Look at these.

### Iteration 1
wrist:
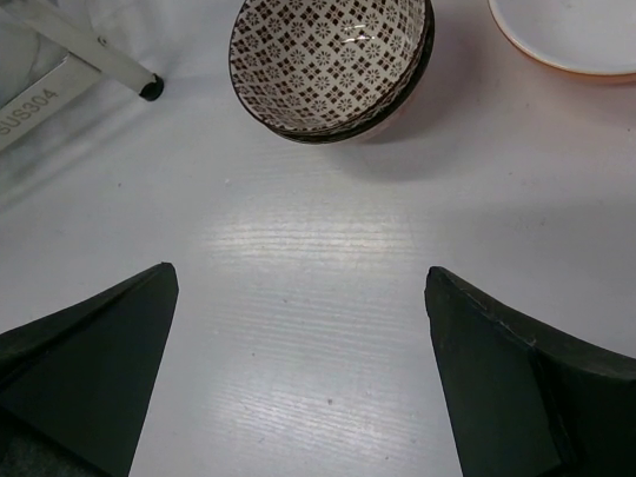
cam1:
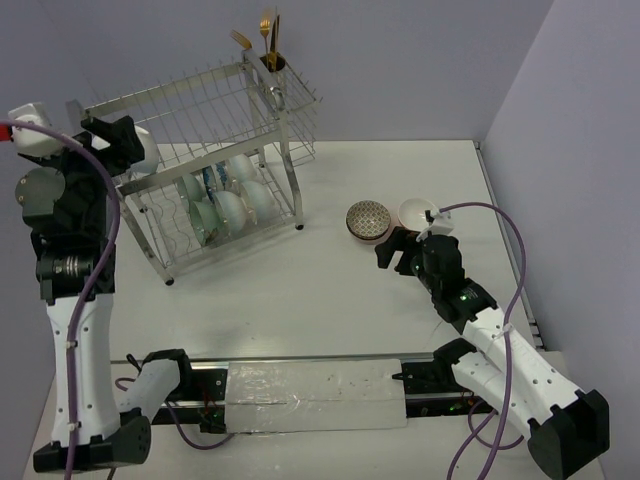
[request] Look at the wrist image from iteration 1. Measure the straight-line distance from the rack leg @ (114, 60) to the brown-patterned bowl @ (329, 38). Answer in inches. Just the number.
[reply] 6.6
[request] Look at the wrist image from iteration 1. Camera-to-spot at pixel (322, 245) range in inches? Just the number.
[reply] 12.0

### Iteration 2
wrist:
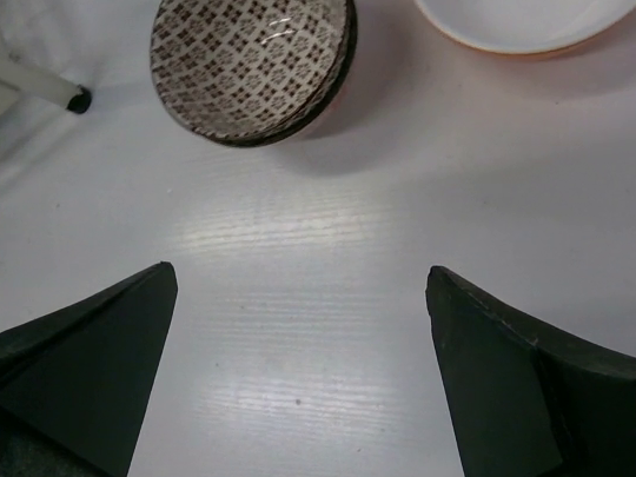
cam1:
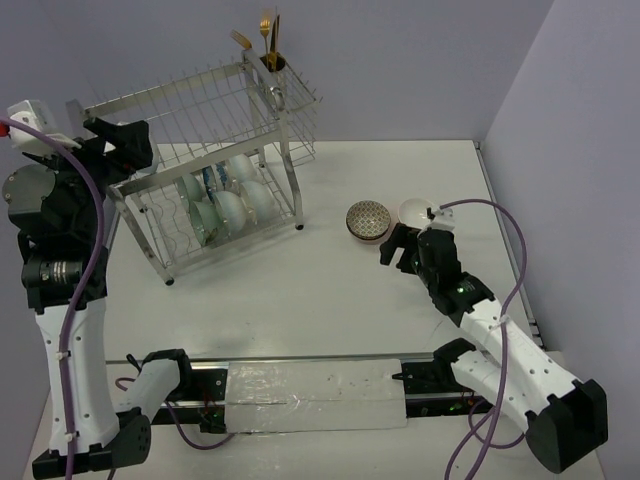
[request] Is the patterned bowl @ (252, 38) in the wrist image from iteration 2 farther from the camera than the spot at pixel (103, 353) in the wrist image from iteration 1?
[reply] yes
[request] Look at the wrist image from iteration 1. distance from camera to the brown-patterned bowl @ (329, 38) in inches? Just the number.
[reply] 11.6
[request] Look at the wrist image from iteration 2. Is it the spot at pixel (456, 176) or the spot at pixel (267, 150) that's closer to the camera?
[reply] spot at pixel (456, 176)
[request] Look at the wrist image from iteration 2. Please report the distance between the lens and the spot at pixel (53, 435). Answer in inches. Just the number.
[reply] 3.3
